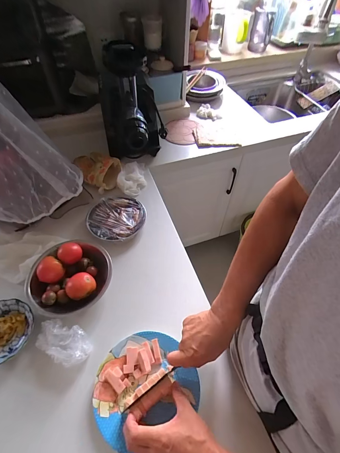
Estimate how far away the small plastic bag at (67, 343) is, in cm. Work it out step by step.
Endpoints: (38, 335), (91, 352)
Physical size ≈ 11.2 cm
Size in the image = √((91 - 38)² + (352 - 335)²) = 56 px
Focal length ≈ 240 px
Depth = focal length · physical size / size in the image = 240 · 11.2 / 56 = 48.0 cm
